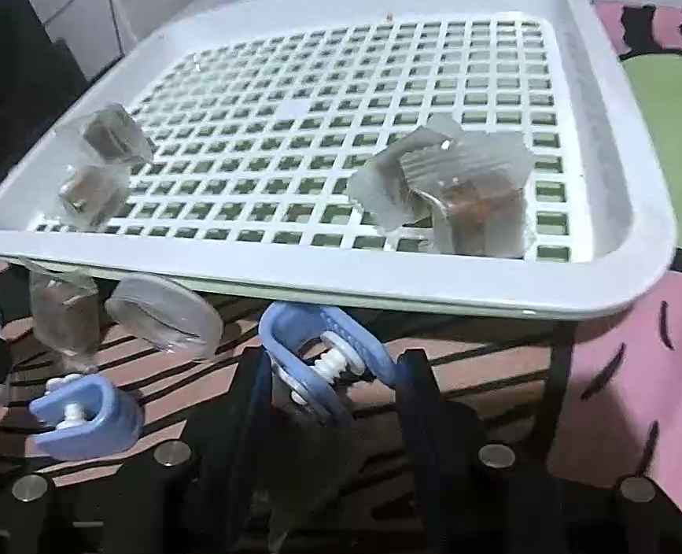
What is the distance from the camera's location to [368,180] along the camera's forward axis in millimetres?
175

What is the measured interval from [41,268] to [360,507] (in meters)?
0.150

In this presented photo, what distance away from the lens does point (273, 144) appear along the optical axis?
0.737 ft

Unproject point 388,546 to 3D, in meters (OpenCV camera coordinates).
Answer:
(0.013, 0.072, 0.115)

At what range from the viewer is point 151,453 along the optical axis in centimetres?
7.7

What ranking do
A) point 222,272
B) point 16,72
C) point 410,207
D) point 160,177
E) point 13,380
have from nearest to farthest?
point 222,272 → point 410,207 → point 13,380 → point 160,177 → point 16,72

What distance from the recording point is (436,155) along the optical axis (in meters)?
0.145

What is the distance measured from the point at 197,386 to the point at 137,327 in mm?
30

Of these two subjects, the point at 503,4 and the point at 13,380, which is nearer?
the point at 13,380

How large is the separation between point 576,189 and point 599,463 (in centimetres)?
9.9

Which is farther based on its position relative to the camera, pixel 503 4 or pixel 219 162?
pixel 503 4

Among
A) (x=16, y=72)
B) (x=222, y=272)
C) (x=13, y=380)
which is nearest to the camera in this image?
(x=222, y=272)

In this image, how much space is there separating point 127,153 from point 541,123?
0.672ft

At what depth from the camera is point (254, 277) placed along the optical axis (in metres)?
0.135

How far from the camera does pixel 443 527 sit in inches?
2.74

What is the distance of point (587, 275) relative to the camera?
4.39 inches

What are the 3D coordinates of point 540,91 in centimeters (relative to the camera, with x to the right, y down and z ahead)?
(9.6, -8.7, 20.5)

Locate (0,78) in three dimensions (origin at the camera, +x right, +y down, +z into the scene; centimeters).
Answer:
(-37.4, -21.0, 40.0)

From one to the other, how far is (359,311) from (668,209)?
4.17 inches

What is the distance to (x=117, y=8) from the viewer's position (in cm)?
45.0

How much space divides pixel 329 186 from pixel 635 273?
0.123 meters

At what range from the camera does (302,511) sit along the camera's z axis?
125mm

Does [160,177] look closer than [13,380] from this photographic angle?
No
